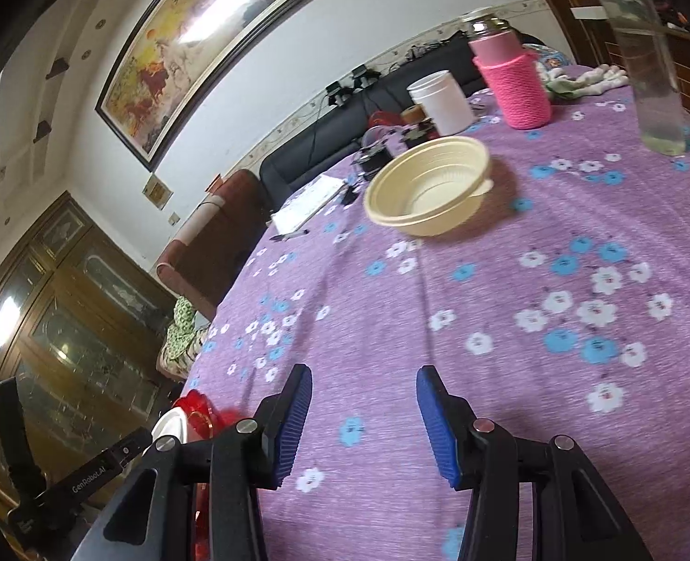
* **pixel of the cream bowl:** x=427, y=187
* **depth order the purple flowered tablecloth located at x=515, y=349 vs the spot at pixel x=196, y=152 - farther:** The spot at pixel x=196, y=152.
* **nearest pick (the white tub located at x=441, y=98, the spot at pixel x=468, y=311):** The spot at pixel x=468, y=311.
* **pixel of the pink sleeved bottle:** x=515, y=79
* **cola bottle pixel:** Not in the image.
